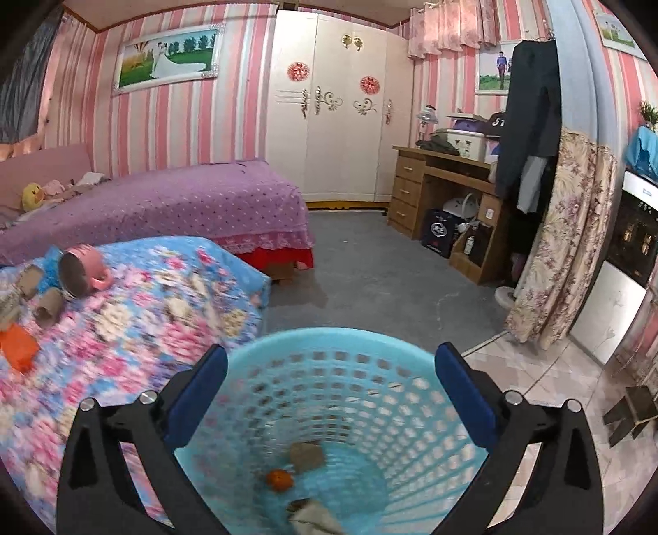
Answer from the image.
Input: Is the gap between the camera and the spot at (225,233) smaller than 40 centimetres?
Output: no
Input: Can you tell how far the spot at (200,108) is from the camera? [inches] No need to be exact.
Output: 82
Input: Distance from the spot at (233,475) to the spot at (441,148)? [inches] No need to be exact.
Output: 83
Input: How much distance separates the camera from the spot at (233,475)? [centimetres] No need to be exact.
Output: 18
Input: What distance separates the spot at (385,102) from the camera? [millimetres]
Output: 2208
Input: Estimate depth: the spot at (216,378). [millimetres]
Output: 93
